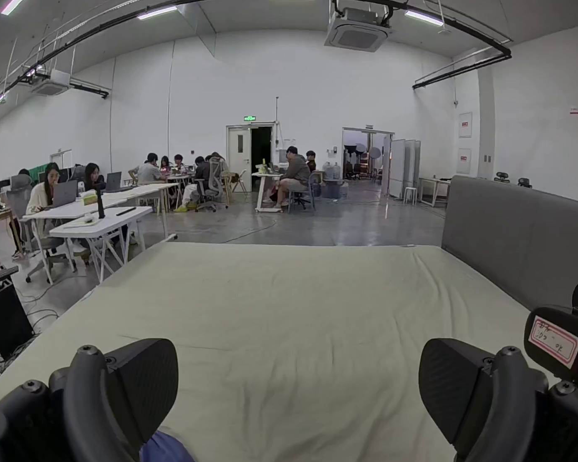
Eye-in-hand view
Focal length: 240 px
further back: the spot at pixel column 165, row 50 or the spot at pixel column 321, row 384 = The spot at pixel column 165, row 50.
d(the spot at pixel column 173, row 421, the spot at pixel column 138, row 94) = 8402 mm.
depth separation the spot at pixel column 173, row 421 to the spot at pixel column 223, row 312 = 427 mm.
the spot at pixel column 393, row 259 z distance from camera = 1250 mm.
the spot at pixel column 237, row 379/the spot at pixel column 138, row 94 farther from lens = The spot at pixel column 138, row 94.
